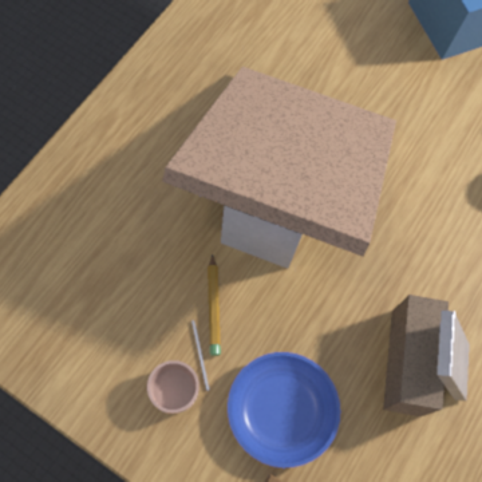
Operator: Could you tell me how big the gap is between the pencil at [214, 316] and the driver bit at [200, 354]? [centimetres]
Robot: 0.6
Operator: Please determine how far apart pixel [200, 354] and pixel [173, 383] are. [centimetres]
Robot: 3.2
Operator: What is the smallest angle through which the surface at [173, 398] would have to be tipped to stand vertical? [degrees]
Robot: 90
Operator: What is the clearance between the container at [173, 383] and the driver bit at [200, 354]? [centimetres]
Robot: 0.7
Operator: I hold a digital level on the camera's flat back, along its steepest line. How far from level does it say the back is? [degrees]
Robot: 21
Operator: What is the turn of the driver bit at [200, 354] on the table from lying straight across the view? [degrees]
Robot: 77
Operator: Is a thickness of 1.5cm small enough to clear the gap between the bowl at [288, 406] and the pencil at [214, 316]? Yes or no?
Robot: yes
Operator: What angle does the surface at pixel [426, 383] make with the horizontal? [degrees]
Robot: 0
